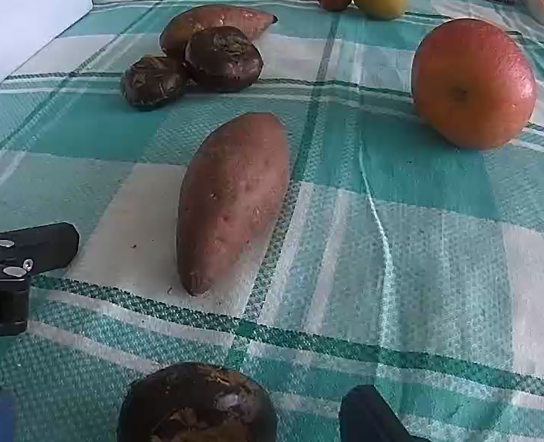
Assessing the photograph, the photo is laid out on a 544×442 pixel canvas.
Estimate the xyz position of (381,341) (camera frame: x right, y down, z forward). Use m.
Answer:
(0.038, 0.040, 0.150)

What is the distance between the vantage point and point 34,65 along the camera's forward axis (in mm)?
331

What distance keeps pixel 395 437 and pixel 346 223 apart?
11.2 cm

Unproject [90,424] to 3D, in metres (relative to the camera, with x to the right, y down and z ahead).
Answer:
(-0.055, 0.064, 0.126)

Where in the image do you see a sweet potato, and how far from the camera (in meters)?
(232,200), 0.163 meters

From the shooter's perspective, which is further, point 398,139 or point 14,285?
point 398,139

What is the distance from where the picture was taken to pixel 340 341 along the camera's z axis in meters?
0.150

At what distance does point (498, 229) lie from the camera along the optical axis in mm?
190

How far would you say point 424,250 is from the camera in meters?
0.179

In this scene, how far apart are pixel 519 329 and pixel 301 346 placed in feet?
0.279

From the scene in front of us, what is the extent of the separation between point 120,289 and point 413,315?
0.109 meters

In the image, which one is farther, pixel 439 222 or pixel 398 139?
pixel 398 139

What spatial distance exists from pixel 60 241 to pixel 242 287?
75 mm

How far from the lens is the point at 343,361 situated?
144 mm

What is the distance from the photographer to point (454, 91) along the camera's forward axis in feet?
0.676

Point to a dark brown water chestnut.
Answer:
[197,439]

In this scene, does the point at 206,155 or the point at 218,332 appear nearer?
the point at 218,332

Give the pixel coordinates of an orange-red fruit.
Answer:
(472,83)

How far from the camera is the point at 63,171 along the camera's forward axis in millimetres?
221

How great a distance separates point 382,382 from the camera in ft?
0.455
